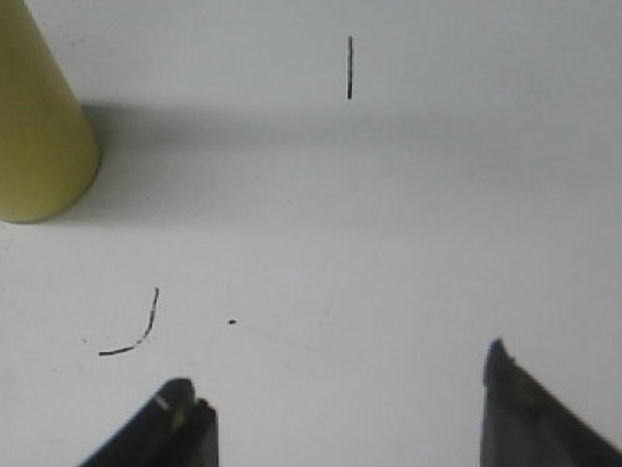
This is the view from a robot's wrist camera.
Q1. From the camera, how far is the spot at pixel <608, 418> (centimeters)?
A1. approx. 29.5 centimeters

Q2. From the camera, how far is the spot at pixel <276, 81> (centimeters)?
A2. approx. 36.3 centimeters

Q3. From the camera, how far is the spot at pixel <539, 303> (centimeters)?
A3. approx. 31.6 centimeters

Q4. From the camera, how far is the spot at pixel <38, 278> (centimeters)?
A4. approx. 32.0 centimeters

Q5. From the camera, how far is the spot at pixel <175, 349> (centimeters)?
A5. approx. 30.7 centimeters

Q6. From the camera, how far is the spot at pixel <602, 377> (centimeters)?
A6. approx. 30.2 centimeters

